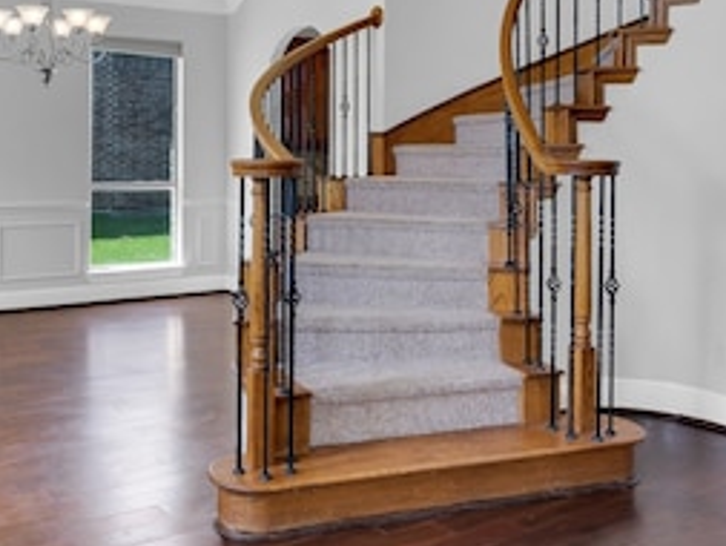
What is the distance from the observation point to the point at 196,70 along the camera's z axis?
774cm

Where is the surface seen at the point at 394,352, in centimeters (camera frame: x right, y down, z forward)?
(11, 31, 369)

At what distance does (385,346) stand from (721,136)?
182cm

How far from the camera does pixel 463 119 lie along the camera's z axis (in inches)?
202

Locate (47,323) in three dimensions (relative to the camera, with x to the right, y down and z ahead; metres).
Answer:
(-2.40, 0.38, 6.40)

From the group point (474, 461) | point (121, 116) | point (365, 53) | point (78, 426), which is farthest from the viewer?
point (121, 116)

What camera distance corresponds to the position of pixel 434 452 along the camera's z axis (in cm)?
328

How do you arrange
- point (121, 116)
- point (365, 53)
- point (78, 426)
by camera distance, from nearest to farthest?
point (78, 426) → point (365, 53) → point (121, 116)

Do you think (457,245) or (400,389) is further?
(457,245)

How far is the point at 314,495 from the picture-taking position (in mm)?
2983

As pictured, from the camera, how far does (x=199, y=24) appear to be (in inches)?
304

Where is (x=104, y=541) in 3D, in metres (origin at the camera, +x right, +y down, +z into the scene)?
(-0.84, 0.86, 2.83)

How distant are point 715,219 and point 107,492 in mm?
2912

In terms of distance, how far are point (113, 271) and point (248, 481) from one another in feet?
16.3

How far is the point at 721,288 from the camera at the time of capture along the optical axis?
14.0 ft

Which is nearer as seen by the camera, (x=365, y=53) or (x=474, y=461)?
(x=474, y=461)

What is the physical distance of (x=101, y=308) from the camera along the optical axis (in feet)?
23.2

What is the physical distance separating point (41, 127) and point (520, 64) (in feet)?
12.9

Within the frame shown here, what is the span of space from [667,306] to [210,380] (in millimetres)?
2369

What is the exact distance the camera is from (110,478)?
3374 mm

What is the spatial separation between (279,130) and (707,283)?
11.4 feet

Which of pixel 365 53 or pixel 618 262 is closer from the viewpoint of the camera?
pixel 618 262

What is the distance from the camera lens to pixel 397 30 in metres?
5.23
